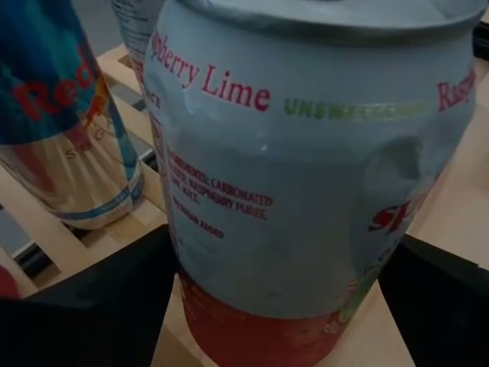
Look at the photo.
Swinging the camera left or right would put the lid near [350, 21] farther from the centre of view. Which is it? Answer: left
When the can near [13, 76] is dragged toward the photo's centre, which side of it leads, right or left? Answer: right
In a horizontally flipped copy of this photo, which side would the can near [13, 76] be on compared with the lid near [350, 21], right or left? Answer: right
